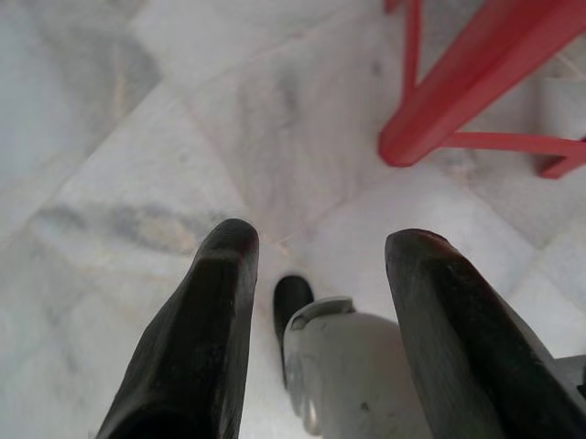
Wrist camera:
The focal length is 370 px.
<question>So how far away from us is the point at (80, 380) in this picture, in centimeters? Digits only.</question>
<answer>62.5</answer>
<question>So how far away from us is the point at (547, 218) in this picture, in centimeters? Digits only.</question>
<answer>65.8</answer>
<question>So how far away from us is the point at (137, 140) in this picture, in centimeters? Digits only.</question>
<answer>66.0</answer>
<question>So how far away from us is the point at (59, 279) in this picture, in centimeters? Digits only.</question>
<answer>63.9</answer>
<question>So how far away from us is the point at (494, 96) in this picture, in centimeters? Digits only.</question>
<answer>39.4</answer>
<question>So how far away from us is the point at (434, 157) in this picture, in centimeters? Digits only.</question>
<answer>66.1</answer>
